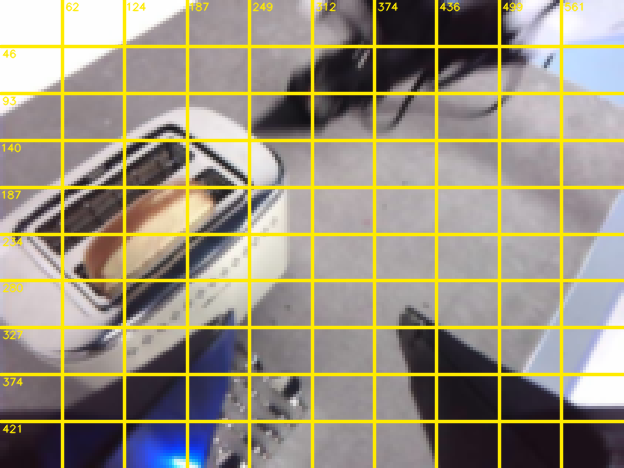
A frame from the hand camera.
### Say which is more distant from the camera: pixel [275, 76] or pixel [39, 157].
It would be pixel [275, 76].

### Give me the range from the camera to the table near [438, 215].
Roughly 60.7 centimeters from the viewpoint.

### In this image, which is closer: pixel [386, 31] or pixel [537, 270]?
That would be pixel [386, 31].

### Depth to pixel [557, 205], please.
Estimated at 62.1 centimeters.

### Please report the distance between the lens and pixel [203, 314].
Approximately 40.4 centimeters.

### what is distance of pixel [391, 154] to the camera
About 66.5 centimeters from the camera.

